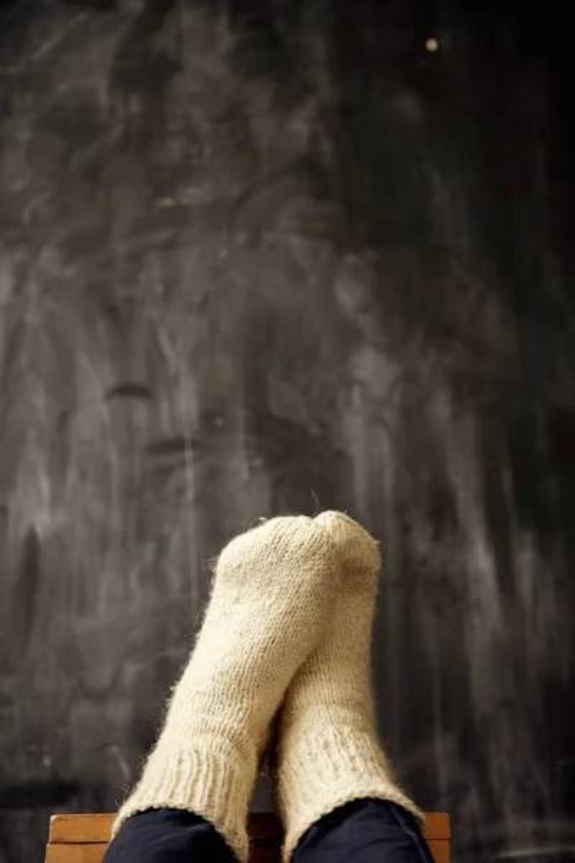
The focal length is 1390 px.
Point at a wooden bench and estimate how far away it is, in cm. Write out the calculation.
Pixel: (262, 830)
Edge pixels: (49, 839), (449, 836)
Span in the image = √((449 − 49)² + (839 − 836)²) = 400 px
Physical span ≈ 31.4 cm
Depth = focal length × physical span ÷ span in the image = 1390 × 31.4 ÷ 400 = 109.1 cm
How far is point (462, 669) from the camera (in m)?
1.54
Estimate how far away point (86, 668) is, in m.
1.55
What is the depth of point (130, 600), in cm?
156.7
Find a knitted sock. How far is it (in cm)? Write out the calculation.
Pixel: (335, 702)
Edge pixels: (289, 857), (355, 524)
Span in the image = √((355 − 289)² + (857 − 524)²) = 339 px
Physical span ≈ 28.5 cm
Depth = focal length × physical span ÷ span in the image = 1390 × 28.5 ÷ 339 = 116.9 cm
